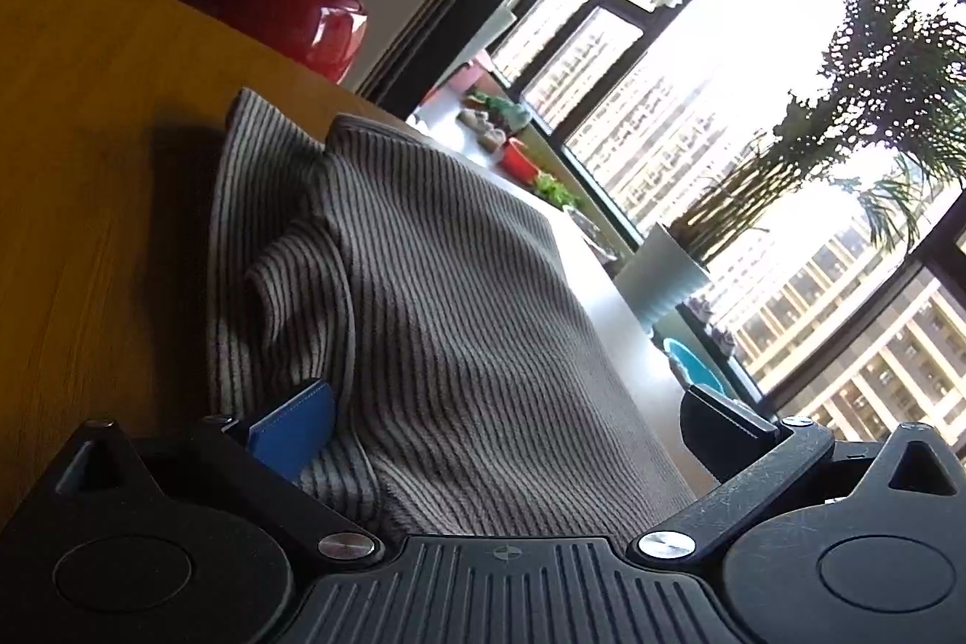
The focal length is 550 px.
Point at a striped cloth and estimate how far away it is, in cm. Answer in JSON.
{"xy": [367, 263], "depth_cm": 18.0}
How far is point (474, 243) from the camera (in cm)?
23.9
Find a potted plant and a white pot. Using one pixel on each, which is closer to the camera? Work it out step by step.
Potted plant: at (905, 73), depth ≈ 160.0 cm
White pot: at (658, 276), depth ≈ 197.3 cm
Depths: 160.0 < 197.3
Closer: potted plant
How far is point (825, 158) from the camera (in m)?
1.809
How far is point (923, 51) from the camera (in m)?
1.518
